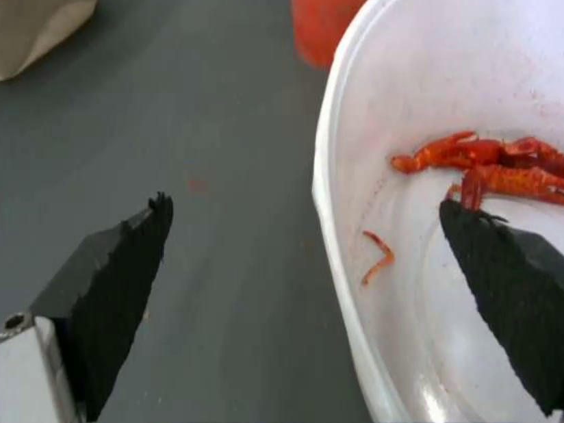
Could you estimate how far the surface at (251,371) is from the camera?
Somewhere near 6.9 in.

What's the camera depth reading for the surface at (385,274)?
Approximately 7.5 in.

Need depth of the surface at (126,380) from the camera.
Estimated at 6.9 in.

What is the true 3D distance from the surface at (124,241) to the surface at (385,274)?
The distance is about 5.7 in.

Checking: how far is the surface at (53,179) from the surface at (251,371)?
Approximately 6.9 in.

How far into the scene is the surface at (53,179), counting from the camera?
About 9.2 in from the camera.

Which one is closer to the lens, the surface at (124,241) or the surface at (48,96), in this image?
The surface at (124,241), I think.

Need depth of the surface at (107,254) from the camera.
The depth is 3.4 in.

